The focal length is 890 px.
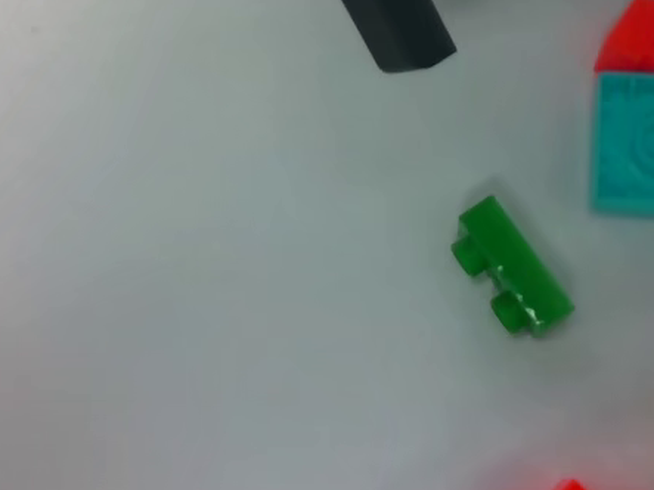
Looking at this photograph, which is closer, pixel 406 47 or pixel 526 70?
pixel 406 47

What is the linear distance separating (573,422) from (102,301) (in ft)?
0.368

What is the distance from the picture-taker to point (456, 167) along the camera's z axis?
21.3cm

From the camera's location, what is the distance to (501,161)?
212 millimetres

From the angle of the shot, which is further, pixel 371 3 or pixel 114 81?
pixel 114 81

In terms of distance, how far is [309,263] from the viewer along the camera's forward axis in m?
0.212

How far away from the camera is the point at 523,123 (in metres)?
0.214

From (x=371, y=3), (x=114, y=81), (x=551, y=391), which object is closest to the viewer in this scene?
(x=371, y=3)

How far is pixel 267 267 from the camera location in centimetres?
21.3

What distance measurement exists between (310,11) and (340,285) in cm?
7.2

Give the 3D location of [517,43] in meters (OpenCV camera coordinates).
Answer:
(0.047, -0.050, 0.219)

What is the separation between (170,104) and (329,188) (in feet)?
0.153

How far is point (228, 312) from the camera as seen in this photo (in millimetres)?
212

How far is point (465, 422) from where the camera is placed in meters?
0.199

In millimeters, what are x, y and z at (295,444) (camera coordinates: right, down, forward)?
(-7, 45, 203)

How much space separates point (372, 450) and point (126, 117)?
10.2cm

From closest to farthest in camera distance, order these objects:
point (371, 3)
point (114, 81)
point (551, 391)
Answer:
point (371, 3)
point (551, 391)
point (114, 81)

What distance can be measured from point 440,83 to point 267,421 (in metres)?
0.091

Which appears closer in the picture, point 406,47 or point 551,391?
point 406,47

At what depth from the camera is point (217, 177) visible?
0.722 ft

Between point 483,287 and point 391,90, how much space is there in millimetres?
54

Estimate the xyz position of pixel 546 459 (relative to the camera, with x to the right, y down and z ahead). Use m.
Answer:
(0.048, 0.047, 0.196)

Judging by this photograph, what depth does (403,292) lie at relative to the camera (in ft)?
0.682
